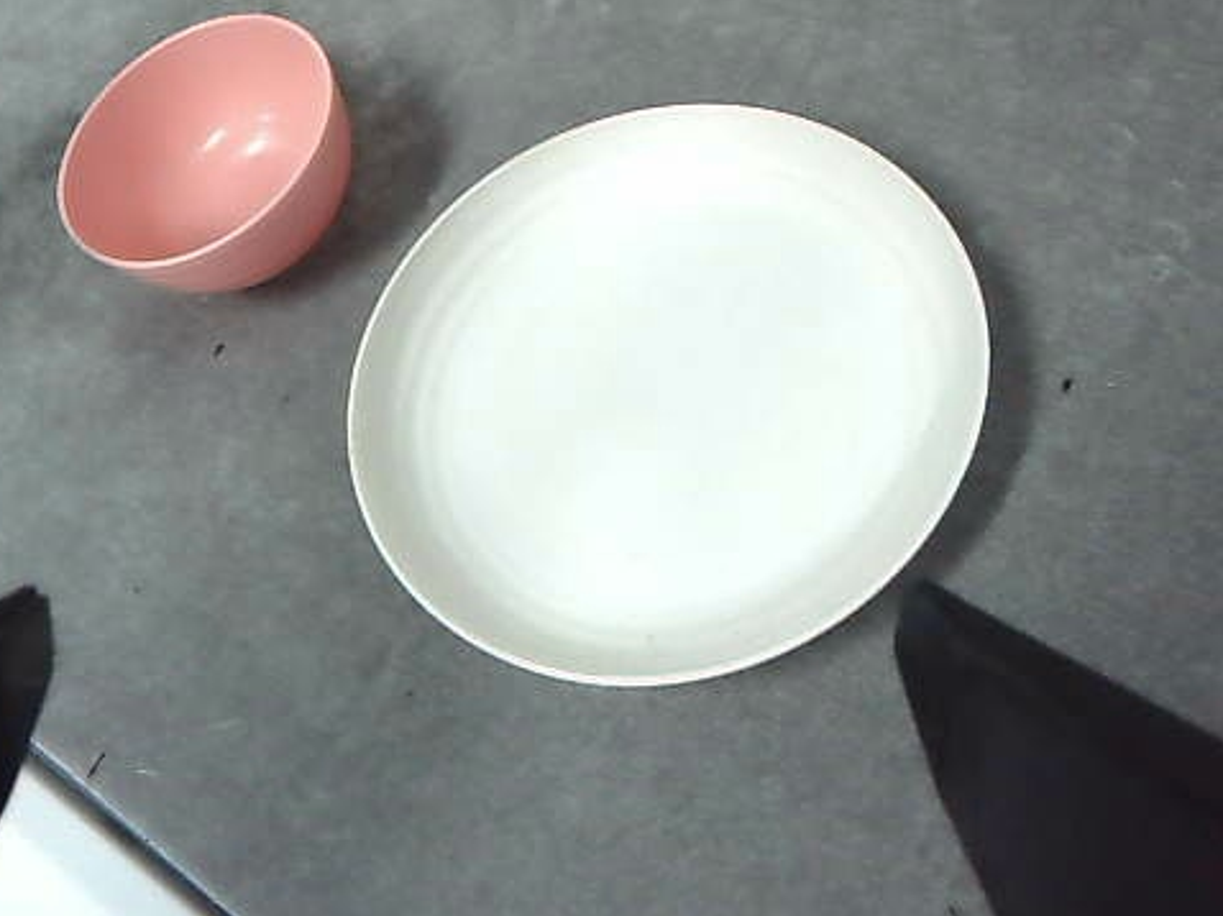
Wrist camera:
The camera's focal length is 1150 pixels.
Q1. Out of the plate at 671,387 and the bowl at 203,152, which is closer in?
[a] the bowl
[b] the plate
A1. b

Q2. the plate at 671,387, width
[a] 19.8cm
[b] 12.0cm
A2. a

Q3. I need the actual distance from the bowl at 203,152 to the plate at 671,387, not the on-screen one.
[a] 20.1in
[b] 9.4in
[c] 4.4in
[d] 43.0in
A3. b

